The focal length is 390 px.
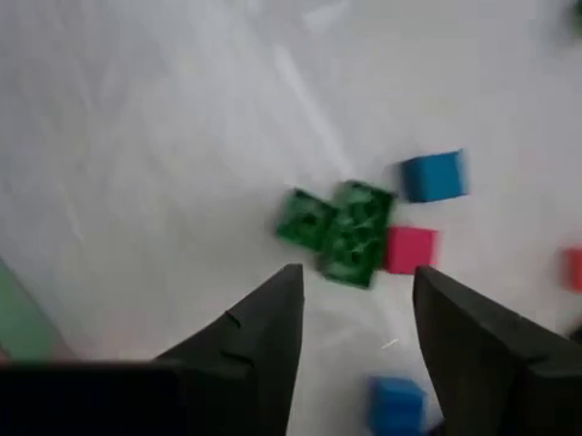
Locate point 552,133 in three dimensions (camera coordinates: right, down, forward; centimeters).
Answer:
(20.2, -6.5, 28.8)

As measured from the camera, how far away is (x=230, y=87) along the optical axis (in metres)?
0.258

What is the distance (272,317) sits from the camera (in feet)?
0.241

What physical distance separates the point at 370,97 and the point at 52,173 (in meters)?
0.206

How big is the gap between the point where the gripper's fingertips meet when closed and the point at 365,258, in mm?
140

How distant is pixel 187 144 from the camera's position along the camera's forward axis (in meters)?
0.255

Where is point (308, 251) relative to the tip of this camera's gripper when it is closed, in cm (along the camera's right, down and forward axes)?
(-0.7, 0.3, 15.8)

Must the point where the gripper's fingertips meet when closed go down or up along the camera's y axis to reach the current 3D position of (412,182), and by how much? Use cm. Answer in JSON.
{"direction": "up", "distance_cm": 4.3}

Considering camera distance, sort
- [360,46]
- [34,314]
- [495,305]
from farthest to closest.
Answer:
[360,46]
[34,314]
[495,305]

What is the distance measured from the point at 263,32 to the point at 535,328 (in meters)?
0.248

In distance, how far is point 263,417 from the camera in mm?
66

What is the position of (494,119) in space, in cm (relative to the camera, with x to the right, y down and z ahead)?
(15.1, -7.4, 28.1)

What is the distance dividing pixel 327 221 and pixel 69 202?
156mm

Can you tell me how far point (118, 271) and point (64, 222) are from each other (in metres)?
0.043

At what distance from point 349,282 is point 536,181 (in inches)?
6.75

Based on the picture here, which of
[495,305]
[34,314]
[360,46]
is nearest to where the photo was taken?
[495,305]

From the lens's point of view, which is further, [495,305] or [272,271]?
[272,271]

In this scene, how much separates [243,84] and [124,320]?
0.167 metres

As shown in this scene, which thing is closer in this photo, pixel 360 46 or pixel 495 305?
pixel 495 305

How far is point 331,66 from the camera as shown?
26.6 centimetres

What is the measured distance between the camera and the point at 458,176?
0.244 m

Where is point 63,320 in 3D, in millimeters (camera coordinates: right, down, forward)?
(-136, 62, 247)

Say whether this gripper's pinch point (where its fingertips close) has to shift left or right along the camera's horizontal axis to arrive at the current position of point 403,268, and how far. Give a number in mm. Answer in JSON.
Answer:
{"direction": "right", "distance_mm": 51}

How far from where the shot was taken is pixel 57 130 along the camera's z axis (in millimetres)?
246

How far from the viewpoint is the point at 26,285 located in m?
0.244

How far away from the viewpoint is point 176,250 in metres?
0.255
